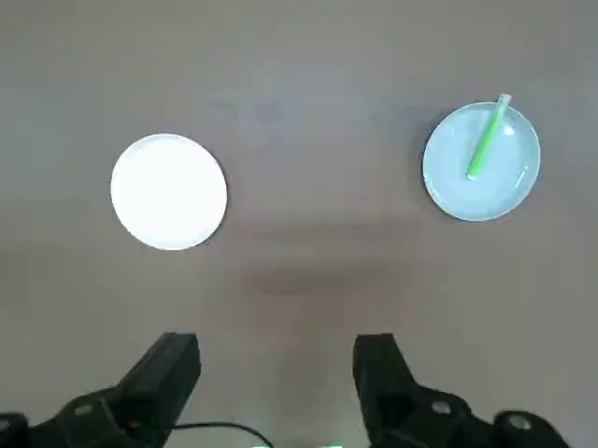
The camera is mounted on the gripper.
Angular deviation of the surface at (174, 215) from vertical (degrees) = 89°
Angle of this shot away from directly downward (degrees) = 9°
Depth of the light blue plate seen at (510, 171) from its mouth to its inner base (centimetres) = 1.1 centimeters
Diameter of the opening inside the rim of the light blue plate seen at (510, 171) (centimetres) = 17.1 centimeters
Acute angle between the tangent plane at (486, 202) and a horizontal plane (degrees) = 8°
